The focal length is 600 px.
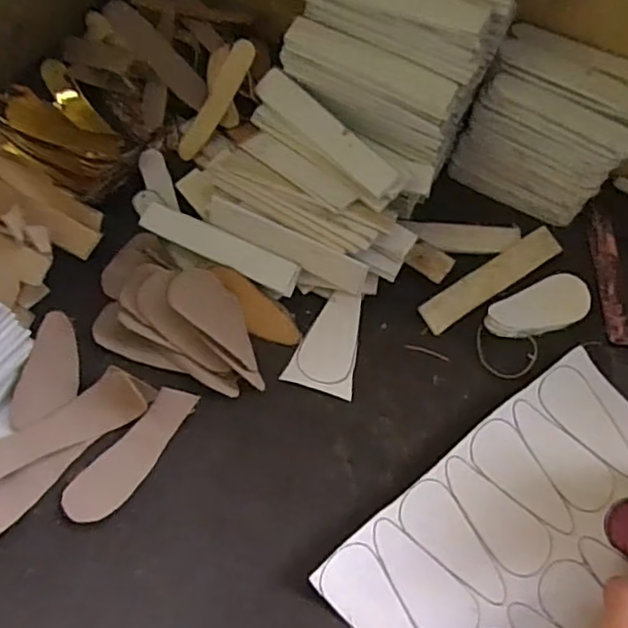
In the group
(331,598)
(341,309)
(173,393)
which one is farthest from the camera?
(341,309)

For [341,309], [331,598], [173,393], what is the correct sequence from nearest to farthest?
1. [331,598]
2. [173,393]
3. [341,309]

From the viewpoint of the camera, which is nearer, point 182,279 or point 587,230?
point 182,279

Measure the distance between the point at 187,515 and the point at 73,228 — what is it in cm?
18.9

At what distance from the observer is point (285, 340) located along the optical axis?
0.368 m

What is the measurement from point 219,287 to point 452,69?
18.3 centimetres

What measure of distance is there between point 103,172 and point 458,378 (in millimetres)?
261

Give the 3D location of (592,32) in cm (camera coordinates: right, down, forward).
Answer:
(16.4, -16.7, 35.7)

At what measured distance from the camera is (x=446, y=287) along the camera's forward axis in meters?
0.385

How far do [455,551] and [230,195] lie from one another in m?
0.242

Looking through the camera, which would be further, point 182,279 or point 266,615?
point 182,279

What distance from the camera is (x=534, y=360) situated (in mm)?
366

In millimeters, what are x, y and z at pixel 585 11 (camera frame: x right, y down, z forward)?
(157, -175, 350)

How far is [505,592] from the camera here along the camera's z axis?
31.6 cm

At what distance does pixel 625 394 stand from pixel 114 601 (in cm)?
31.3

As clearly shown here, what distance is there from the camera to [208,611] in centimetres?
30.7

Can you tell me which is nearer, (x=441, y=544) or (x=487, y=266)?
(x=441, y=544)

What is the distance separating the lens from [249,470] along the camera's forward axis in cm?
33.7

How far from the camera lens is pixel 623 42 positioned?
353 mm

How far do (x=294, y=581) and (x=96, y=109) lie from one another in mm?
349

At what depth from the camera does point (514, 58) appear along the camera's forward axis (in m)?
0.356

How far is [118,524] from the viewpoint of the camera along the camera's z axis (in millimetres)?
319

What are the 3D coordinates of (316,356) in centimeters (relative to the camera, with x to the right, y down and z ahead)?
(0.1, 2.6, 36.7)
